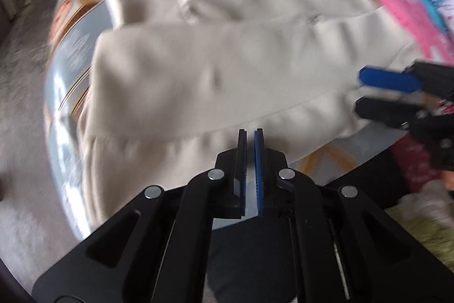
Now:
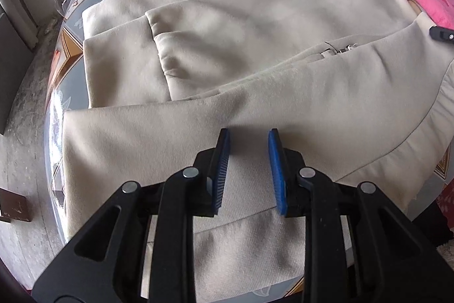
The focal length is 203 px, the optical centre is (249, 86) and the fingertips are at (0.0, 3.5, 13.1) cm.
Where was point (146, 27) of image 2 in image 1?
out of view
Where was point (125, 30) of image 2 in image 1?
out of view
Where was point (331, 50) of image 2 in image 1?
[307, 18]
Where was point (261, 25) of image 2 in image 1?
out of view
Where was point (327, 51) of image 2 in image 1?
[302, 18]
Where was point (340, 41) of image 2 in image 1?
[314, 14]
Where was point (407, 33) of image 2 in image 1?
[364, 18]
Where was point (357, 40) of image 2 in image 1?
[324, 16]
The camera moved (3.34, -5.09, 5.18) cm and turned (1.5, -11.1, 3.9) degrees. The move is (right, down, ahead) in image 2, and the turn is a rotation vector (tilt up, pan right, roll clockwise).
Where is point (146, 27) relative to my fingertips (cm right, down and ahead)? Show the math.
Match in image 1: out of view, so can't triangulate
Depth by eye ≈ 15.9 cm
Right of the camera ≈ -9.2 cm
Down from the camera ≈ -5.3 cm
From the fingertips = (right, down, depth) - fingertips = (-9.2, -5.3, 15.9) - (0.0, 3.5, 13.1) = (-9.2, -8.8, 2.8) cm
Would closing now pinch that exact spot? no
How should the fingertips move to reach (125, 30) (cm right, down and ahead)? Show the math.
Match in image 1: out of view, so can't triangulate
Depth by eye ≈ 15.3 cm
Right of the camera ≈ -11.2 cm
Down from the camera ≈ -5.0 cm
From the fingertips = (right, down, depth) - fingertips = (-11.2, -5.0, 15.3) - (0.0, 3.5, 13.1) = (-11.2, -8.5, 2.2) cm
Would closing now pinch that exact spot? no
